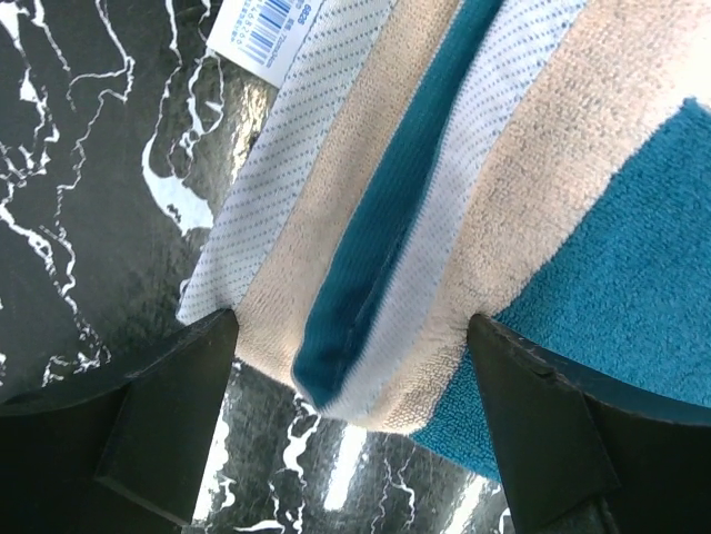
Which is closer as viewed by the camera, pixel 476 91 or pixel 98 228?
pixel 476 91

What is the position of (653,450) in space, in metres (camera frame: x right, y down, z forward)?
(0.042, 0.025, 0.060)

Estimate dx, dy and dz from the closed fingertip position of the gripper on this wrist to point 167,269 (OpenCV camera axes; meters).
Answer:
(-0.067, -0.020, 0.008)

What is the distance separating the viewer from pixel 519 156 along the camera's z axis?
12.1 cm

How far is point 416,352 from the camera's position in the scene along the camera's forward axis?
14.2cm

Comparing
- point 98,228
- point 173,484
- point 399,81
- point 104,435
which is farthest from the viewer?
point 98,228

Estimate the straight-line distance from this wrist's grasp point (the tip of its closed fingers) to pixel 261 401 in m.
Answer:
0.059

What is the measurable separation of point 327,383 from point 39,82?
0.133m

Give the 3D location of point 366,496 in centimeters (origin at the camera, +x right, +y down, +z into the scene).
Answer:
(0.4, 10.4, 19.9)

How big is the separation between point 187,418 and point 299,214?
0.065 m

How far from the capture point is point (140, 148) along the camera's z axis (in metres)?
0.141

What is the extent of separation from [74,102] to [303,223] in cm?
8.2

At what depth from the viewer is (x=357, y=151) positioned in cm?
13.0

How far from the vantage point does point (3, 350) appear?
172 mm

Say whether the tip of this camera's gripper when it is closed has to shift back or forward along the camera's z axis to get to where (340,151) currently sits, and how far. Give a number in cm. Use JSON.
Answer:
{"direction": "back", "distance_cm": 2.1}

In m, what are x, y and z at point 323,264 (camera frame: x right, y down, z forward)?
(-0.011, -0.002, 0.141)

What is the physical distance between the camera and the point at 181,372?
0.105 m

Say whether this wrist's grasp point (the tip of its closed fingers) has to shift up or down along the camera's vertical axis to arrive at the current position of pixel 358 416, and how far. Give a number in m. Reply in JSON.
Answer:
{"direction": "down", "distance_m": 0.031}

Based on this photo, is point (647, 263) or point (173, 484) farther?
point (647, 263)

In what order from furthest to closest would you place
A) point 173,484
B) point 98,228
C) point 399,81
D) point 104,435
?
point 98,228
point 399,81
point 173,484
point 104,435

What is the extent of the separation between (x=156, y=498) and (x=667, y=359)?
0.156 metres

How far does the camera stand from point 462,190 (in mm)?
125

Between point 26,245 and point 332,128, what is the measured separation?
12.0 cm

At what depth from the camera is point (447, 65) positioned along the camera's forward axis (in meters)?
0.122

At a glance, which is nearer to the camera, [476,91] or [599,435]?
[599,435]

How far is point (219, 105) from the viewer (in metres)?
0.135
